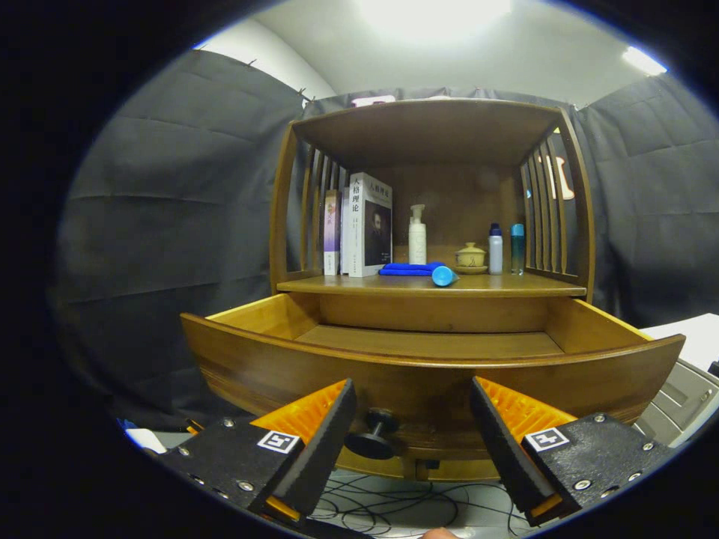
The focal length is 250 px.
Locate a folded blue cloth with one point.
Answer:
(408, 268)

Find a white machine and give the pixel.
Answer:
[704,366]

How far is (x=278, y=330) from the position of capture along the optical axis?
0.40 metres

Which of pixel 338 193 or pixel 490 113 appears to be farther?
pixel 338 193

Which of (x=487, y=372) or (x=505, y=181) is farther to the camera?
(x=505, y=181)

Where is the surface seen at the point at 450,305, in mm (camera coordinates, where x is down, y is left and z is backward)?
(77, -169, -434)

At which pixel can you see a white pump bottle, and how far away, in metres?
[416, 236], 0.584 metres

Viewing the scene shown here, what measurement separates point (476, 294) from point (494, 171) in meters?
0.53

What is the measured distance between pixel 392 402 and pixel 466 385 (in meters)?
0.06

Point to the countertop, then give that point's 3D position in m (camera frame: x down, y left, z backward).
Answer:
(524, 286), at (0.028, -0.252, -0.316)

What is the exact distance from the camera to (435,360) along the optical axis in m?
0.14

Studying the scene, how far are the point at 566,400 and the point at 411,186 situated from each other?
27.82 inches

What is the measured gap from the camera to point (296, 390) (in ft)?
0.59

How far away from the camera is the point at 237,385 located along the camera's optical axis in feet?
0.70

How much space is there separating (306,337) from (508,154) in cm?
69.8

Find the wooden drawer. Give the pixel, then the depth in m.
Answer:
(434, 366), 0.134 m

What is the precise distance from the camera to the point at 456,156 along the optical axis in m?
0.57

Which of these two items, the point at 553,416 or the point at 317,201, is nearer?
the point at 553,416

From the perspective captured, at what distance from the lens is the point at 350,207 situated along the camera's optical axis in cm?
54.1

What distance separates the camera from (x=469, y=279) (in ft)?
1.41

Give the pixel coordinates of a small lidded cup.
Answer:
[470, 256]

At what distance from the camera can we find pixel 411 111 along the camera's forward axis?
0.37 meters

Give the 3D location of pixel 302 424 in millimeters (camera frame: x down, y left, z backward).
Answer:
(84, 33, -95)
